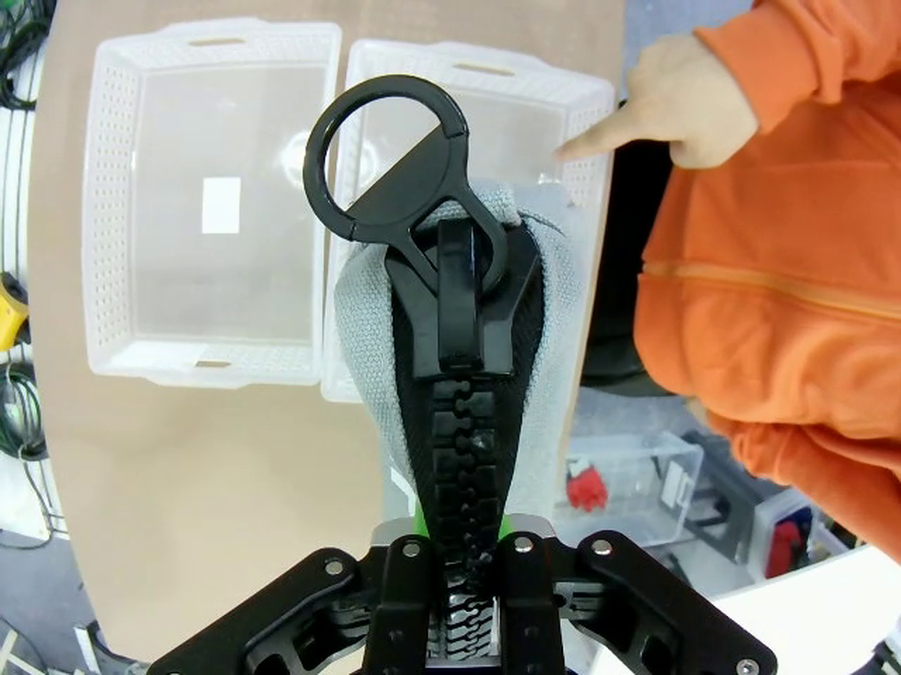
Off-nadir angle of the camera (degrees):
17
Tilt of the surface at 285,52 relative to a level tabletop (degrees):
84
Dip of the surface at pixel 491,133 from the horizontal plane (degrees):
1
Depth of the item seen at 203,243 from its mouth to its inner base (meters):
0.072
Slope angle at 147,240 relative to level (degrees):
0
